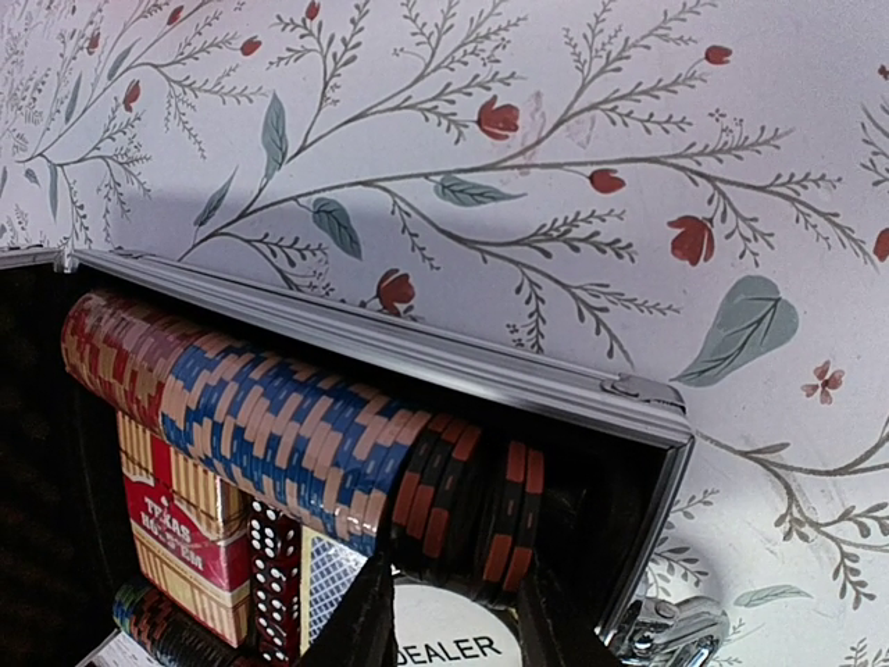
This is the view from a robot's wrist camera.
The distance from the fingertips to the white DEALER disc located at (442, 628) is 2.4 cm.
